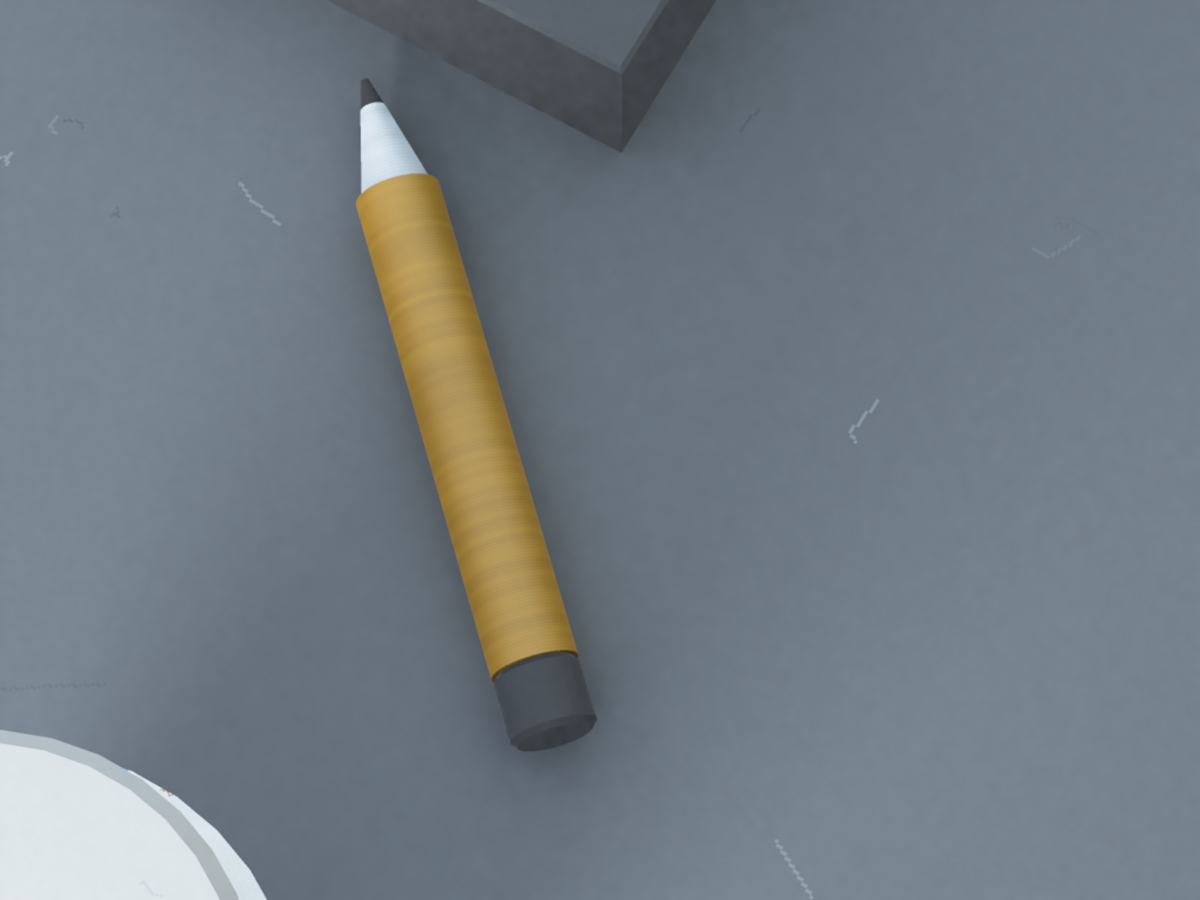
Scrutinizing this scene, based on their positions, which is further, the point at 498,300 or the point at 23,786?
the point at 498,300

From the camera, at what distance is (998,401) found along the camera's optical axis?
0.56m

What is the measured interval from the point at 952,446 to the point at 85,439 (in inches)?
5.54

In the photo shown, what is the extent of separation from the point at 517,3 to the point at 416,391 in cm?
6.4

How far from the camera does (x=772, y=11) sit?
1.906ft

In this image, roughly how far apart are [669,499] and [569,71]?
0.233ft

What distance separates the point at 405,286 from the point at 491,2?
0.156ft

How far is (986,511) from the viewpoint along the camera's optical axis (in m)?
0.55

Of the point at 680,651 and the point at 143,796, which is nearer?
the point at 143,796

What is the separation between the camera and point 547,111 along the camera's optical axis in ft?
1.88

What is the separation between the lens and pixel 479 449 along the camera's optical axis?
1.770 ft

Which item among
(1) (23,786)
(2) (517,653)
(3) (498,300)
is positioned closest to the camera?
(1) (23,786)

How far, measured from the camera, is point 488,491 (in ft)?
1.76

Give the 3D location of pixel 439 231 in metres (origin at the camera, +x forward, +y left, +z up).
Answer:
(0.554, 0.026, 0.035)

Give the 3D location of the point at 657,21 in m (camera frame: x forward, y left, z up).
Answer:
(0.548, -0.009, 0.069)

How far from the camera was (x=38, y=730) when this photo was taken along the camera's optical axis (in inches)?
21.22

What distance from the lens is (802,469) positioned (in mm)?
553
